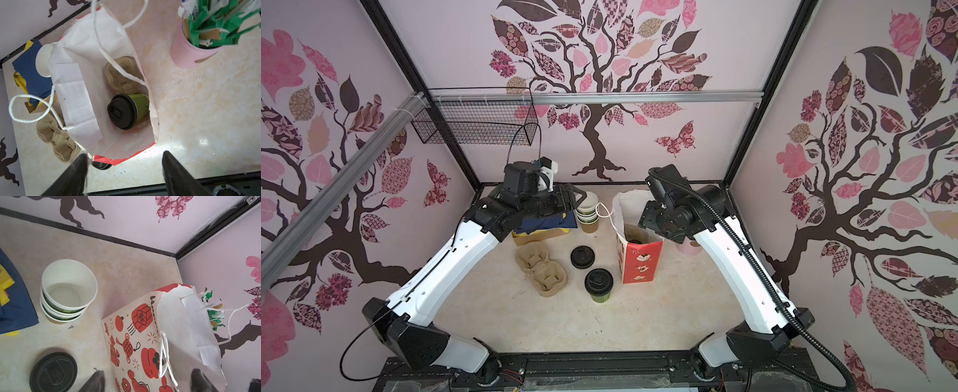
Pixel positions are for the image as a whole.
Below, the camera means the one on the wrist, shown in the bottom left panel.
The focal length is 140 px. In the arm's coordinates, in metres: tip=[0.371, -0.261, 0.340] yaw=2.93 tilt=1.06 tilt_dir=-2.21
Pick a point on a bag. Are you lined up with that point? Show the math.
Bag: pixel (139, 353)
Spot straight below the gripper: (65, 374)
Error right in the picture ≈ 0.110 m
Error up in the picture ≈ 0.036 m
Picture right, in the arm's axes = (cos(yaw), sin(yaw)) = (cos(2.93), sin(2.93)) = (-0.978, 0.210)
Picture up, in the arm's axes = (-sin(yaw), cos(yaw)) = (-0.210, -0.978)
Move = error right · picture right + error up · picture up = 0.110 · (-0.978, 0.210) + 0.036 · (-0.210, -0.978) = (-0.115, -0.012) m
Goal = tip + move = (0.371, -0.261) + (-0.115, -0.012) = (0.256, -0.273) m
Length of the move = √((-0.115)² + (-0.012)²) = 0.116 m
Lined up (within 0.02 m)? 0.116 ≥ 0.02, so no
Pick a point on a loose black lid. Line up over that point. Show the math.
Loose black lid: pixel (53, 375)
Spot straight below the gripper: (65, 374)
Error right in the picture ≈ -0.021 m
Error up in the picture ≈ -0.002 m
Picture right, in the arm's axes = (cos(yaw), sin(yaw)) = (cos(2.93), sin(2.93)) = (-0.978, 0.210)
Picture up, in the arm's axes = (-sin(yaw), cos(yaw)) = (-0.210, -0.978)
Move = error right · picture right + error up · picture up = -0.021 · (-0.978, 0.210) + (-0.002) · (-0.210, -0.978) = (0.021, -0.002) m
Goal = tip + move = (0.371, -0.261) + (0.021, -0.002) = (0.392, -0.263) m
Length of the move = √(0.021² + (-0.002)²) = 0.021 m
Lined up to begin with (within 0.02 m)? 0.021 ≥ 0.02, so no
